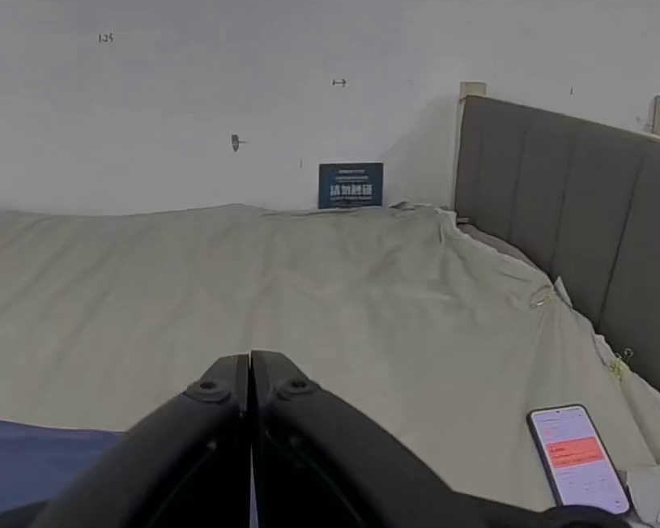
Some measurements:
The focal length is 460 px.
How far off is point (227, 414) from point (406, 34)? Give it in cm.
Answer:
120.2
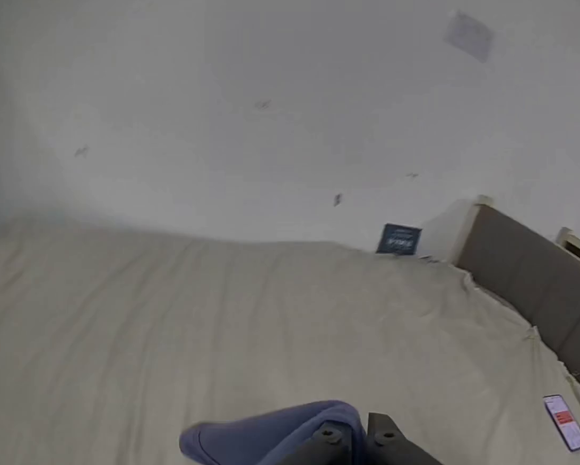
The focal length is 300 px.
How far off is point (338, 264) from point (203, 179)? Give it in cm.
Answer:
54.9
